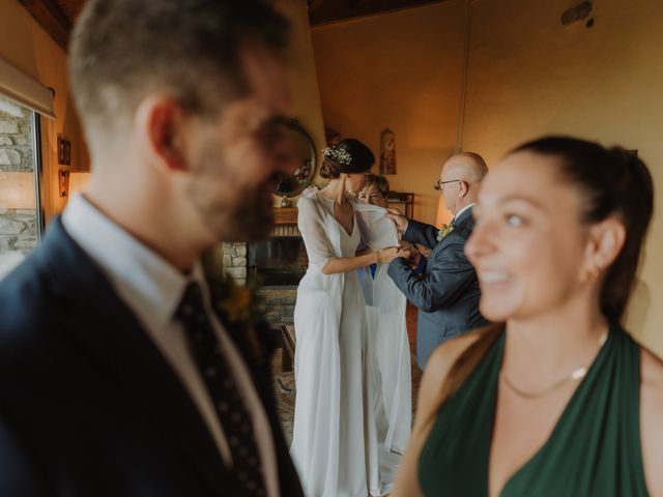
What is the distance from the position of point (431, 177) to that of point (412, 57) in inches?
76.0

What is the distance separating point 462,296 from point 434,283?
0.60 feet

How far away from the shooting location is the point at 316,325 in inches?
94.7

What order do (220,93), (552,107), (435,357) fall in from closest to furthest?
(220,93) < (435,357) < (552,107)

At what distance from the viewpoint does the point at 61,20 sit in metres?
3.86

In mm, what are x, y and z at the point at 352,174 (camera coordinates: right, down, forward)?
(116, -404, 2457)

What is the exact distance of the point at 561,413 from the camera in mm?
1005

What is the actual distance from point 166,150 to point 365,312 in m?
2.08

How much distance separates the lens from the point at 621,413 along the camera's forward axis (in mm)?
957

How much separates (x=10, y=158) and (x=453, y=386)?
360 centimetres

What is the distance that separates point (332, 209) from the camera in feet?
8.15

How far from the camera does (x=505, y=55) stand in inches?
221

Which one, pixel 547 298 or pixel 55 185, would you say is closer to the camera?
pixel 547 298

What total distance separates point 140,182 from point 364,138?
714 cm

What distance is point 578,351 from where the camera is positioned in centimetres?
102

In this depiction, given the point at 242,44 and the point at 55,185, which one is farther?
the point at 55,185

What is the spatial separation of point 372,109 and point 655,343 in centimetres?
534

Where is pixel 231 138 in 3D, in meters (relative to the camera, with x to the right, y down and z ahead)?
(-0.13, -0.14, 0.57)

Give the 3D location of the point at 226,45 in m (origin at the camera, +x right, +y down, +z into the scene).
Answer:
(-0.13, -0.25, 0.56)

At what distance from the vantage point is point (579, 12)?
4113 mm

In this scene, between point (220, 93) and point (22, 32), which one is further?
point (22, 32)

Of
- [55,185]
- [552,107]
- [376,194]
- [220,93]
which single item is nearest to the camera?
[220,93]

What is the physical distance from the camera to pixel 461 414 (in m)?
1.11
